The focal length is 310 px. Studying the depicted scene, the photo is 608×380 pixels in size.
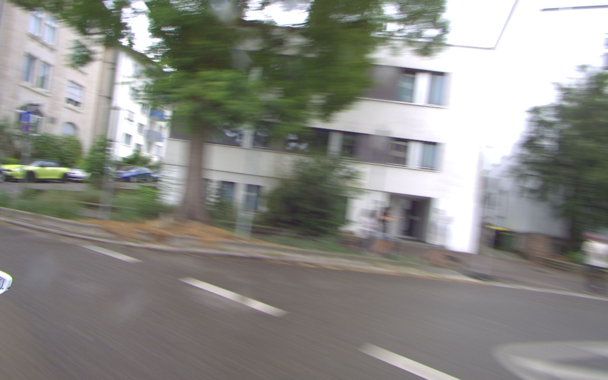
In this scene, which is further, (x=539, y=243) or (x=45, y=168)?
(x=45, y=168)

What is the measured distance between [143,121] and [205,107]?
40435 millimetres

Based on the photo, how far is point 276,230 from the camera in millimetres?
11817

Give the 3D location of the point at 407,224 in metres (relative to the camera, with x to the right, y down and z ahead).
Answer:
(7.44, 1.86, 22.86)

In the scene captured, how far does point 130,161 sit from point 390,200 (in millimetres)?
30867

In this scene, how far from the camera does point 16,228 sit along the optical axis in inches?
286

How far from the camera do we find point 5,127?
71.5 ft

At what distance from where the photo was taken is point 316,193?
11.8 metres

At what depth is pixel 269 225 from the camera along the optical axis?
12780mm

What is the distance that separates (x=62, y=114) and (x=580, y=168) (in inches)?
1486

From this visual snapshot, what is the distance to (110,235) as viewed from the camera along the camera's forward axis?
277 inches

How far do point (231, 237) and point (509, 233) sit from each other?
18788 mm

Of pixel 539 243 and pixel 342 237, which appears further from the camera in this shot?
pixel 539 243

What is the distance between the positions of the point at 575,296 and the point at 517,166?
36.6 feet

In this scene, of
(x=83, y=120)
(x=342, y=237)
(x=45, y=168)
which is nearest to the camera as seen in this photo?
(x=342, y=237)

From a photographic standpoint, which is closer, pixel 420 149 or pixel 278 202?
pixel 278 202

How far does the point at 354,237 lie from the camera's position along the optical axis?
13.3m

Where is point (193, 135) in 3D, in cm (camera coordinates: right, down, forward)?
(-242, -132, 676)

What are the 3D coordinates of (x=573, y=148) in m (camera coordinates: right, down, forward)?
(11.64, -2.08, 13.56)

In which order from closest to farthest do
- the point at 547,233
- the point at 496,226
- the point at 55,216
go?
the point at 55,216, the point at 547,233, the point at 496,226

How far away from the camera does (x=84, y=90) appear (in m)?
30.6

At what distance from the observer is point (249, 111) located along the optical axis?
6.06 m

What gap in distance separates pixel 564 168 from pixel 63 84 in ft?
120
